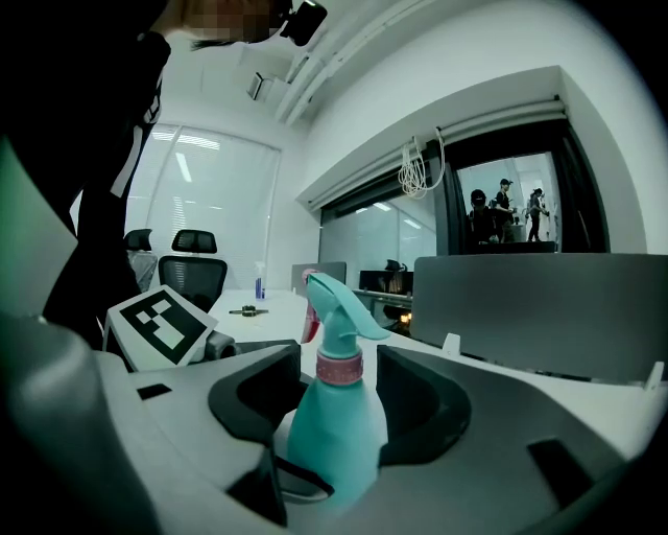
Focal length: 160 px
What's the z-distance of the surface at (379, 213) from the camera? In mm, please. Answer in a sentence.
From where the picture was taken, the surface at (379, 213) is about 1483 millimetres away.

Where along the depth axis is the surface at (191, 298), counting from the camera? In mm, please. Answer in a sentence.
Seen from the camera, the surface at (191, 298) lies at a depth of 915 millimetres.

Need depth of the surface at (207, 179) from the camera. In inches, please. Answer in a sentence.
The estimated depth of the surface at (207, 179) from the camera is 44.9 inches.

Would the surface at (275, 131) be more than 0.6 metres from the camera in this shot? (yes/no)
Yes

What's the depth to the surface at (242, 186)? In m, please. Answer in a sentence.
From the viewpoint of this photo, the surface at (242, 186) is 1.341 metres away.

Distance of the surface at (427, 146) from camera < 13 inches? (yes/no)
No

